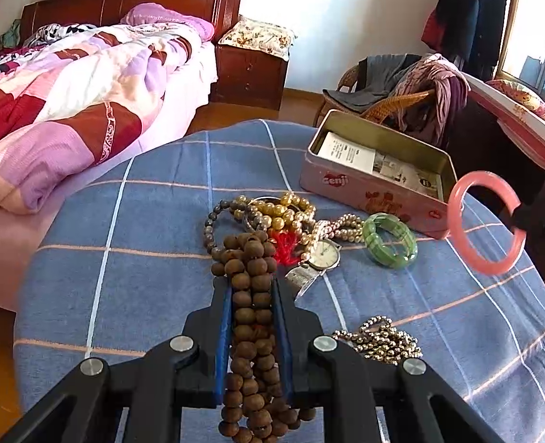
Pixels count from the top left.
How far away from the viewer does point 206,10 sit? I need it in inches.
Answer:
Approximately 68.2 in.
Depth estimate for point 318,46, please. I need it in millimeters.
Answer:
Approximately 2168 mm.
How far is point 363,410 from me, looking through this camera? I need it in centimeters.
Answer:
Approximately 5.1 cm.
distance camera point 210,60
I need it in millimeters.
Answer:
Approximately 1744 mm.
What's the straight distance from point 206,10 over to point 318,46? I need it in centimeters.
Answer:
Approximately 97.6 cm.
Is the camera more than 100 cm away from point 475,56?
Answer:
Yes.
